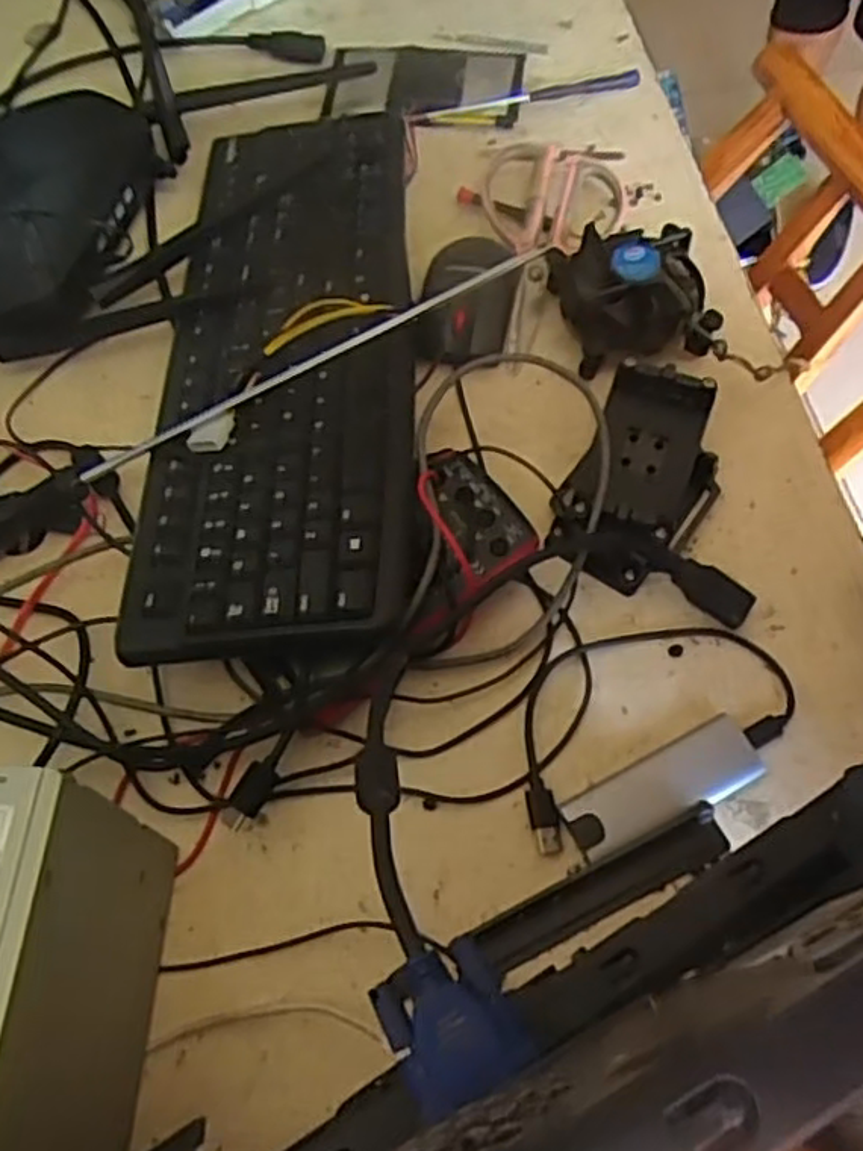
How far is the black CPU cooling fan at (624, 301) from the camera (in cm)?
58.9
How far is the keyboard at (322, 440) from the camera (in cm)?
54.2
